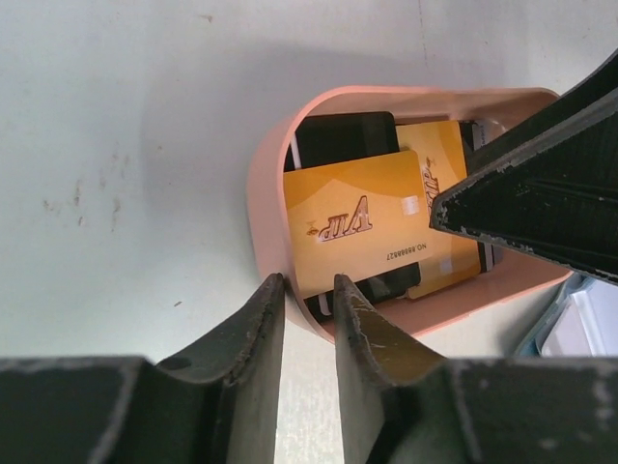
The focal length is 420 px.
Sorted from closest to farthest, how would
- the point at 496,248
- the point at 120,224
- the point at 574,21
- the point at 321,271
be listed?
the point at 120,224 < the point at 321,271 < the point at 496,248 < the point at 574,21

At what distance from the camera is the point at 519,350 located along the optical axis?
9.80 inches

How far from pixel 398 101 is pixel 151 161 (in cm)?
10.4

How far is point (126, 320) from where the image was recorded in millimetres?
157

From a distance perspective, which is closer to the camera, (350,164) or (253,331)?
(253,331)

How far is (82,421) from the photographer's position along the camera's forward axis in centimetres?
3.1

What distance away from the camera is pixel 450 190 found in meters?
0.152

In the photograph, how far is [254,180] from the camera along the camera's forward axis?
16.1cm

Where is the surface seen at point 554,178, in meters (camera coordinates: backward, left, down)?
(-0.131, -0.079, -0.017)

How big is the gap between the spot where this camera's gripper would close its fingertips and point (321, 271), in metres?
0.028

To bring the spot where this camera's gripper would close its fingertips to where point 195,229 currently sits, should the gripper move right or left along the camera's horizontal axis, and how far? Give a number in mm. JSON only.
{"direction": "left", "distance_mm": 46}

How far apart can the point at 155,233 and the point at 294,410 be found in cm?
10.1

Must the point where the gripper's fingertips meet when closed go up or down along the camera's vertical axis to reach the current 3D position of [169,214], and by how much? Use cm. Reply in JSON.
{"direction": "up", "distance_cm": 2.5}

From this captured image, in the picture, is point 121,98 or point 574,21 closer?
point 121,98

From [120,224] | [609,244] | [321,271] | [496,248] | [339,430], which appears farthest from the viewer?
[496,248]

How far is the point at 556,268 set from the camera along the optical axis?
0.218 meters

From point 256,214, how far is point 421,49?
14.1 cm

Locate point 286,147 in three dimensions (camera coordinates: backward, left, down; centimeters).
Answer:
(-14.3, 0.8, -2.9)

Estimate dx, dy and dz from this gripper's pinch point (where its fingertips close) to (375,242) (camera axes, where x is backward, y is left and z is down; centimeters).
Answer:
(-4.0, -3.0, -1.4)

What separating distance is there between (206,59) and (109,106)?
44 mm

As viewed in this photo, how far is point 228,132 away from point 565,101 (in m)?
0.160

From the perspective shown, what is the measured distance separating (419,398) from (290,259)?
10.5 cm

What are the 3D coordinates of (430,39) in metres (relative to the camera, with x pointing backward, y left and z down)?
(-0.231, -0.068, -0.108)

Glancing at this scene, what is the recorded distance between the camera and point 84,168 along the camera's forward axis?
5.96 inches

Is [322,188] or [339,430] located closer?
[322,188]

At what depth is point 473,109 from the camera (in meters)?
0.213

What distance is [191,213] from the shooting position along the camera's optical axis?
16.9 cm
